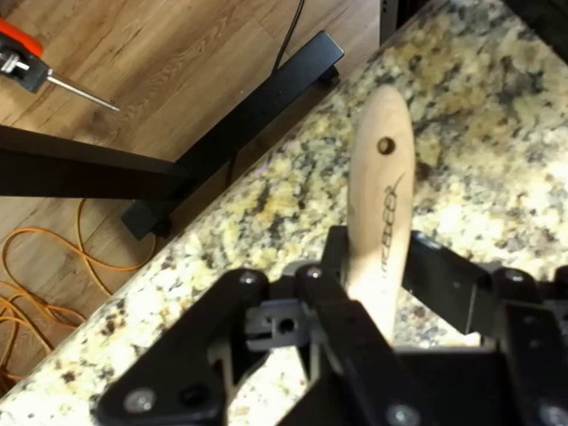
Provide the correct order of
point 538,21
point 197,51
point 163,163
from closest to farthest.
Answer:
point 538,21, point 163,163, point 197,51

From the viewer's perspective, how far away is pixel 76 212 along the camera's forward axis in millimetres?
1193

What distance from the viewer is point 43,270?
47.89 inches

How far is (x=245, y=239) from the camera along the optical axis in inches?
8.49

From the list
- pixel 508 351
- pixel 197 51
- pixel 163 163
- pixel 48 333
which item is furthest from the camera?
pixel 48 333

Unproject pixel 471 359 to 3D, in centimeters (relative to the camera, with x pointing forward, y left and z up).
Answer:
(9.4, -4.1, -3.2)

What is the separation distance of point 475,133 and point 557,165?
37mm

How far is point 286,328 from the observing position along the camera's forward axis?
10.4cm

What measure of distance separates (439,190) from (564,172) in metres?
0.052

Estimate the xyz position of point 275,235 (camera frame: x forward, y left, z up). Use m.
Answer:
(0.212, 0.004, -0.011)

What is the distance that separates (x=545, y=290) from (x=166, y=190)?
2.971 ft

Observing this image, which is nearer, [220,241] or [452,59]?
[452,59]

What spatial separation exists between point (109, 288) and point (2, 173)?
2.295 feet

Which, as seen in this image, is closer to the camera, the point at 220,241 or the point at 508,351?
the point at 508,351

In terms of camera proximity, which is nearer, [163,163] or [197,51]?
[163,163]

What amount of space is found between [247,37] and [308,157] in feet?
3.032

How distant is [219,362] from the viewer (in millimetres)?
113

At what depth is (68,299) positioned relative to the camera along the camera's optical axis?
3.961 feet

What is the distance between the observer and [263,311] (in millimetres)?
117

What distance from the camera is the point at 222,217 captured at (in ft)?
0.716

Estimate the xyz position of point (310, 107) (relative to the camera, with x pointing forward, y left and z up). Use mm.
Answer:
(1030, -64, 250)

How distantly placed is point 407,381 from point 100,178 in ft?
2.354

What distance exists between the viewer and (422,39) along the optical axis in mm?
195
